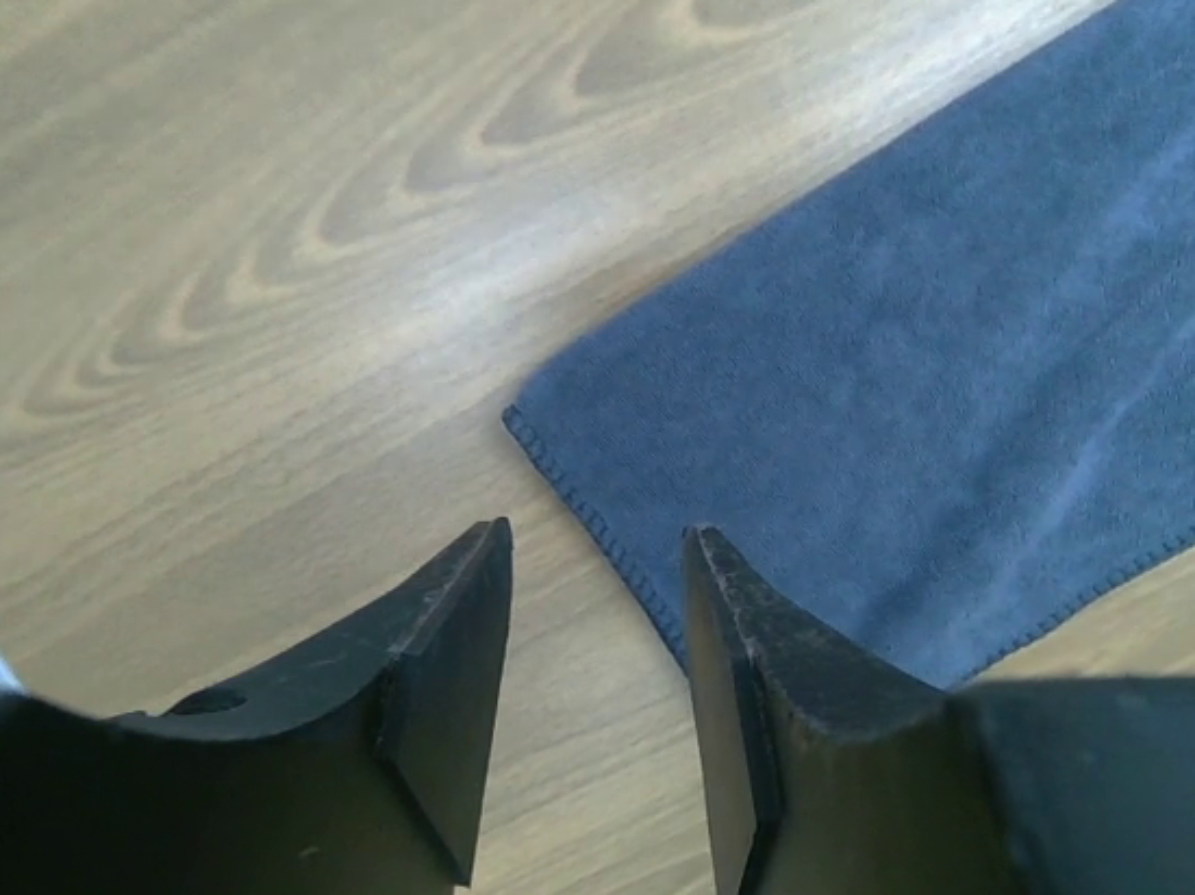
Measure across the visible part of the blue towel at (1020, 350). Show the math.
True size ≈ 13.7 cm
Endpoints: (894, 144), (1151, 563)
Size in the image = √((1151 - 894)² + (563 - 144)²) = 492 px
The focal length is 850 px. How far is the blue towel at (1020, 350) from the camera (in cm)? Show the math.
Distance = focal length · true size / size in the image = 850 · 13.7 / 492 = 23.7 cm
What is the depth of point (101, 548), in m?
0.237
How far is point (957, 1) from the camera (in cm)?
21.8
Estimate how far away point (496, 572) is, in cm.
13.3
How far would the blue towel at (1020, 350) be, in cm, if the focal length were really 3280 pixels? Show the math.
Distance = focal length · true size / size in the image = 3280 · 13.7 / 492 = 91.3 cm
